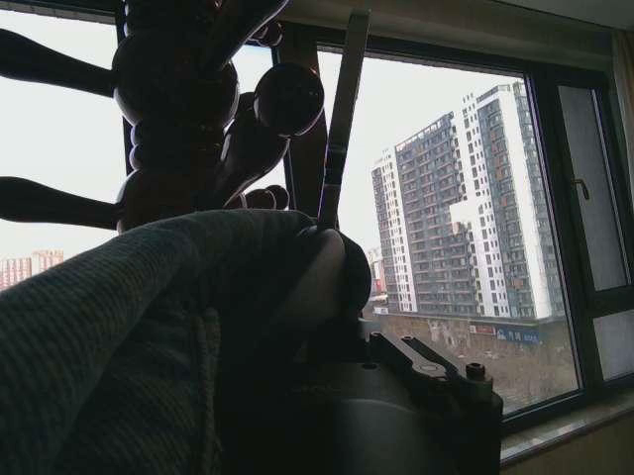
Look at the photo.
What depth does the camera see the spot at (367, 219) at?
1526 millimetres
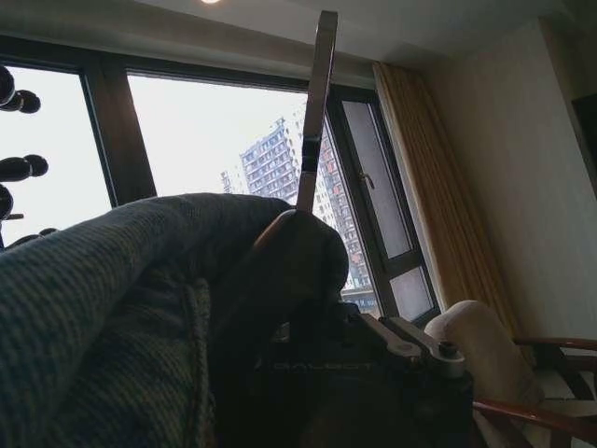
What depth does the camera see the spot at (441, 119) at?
2376 millimetres
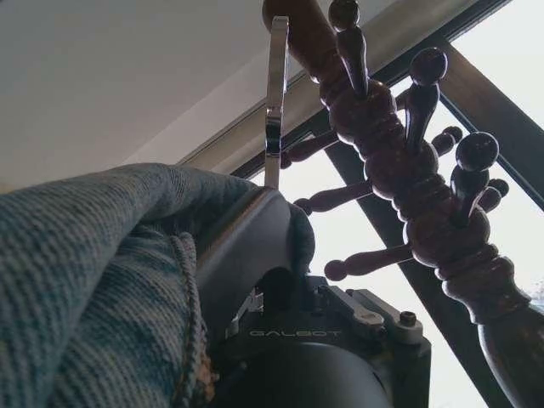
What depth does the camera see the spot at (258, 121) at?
1621 millimetres
